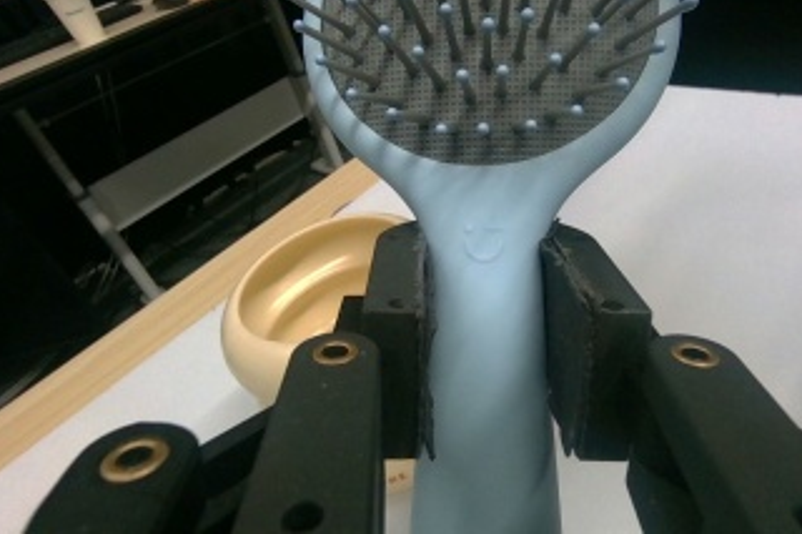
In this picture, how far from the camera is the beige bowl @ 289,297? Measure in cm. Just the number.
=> 26.7
